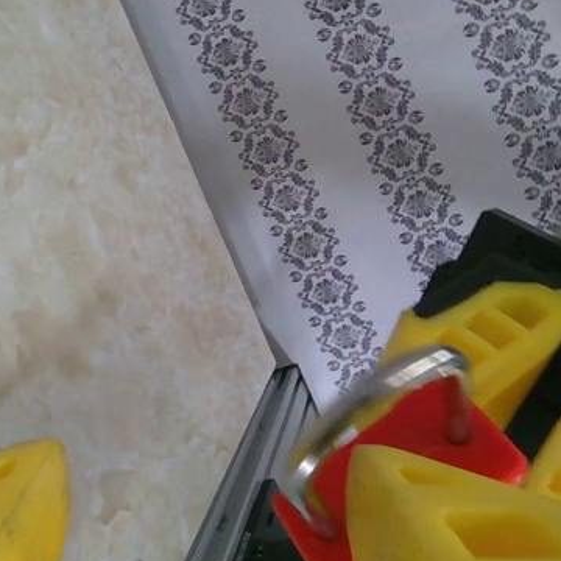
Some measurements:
> does the red padlock fall within 8 cm of gripper tips
yes
